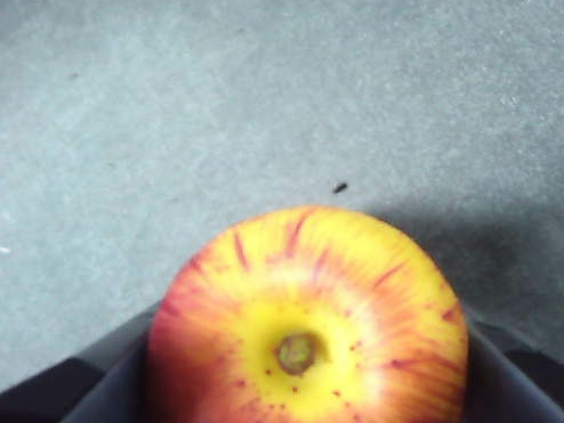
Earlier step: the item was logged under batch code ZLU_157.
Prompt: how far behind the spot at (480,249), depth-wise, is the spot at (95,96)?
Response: 1.1 inches

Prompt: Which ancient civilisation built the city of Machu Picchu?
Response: The Inca civilisation

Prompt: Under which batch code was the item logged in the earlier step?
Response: ZLU_157

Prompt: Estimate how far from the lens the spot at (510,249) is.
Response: 5.7 inches

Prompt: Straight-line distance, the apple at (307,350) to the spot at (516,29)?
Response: 4.8 inches

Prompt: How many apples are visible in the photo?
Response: One apple

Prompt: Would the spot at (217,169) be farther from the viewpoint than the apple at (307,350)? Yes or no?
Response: Yes

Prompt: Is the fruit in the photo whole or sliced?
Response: Whole

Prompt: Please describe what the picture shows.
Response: The picture shows a red and yellow apple near the dark edges of a gripper, above a plain grey surface with a small dark speck on it.

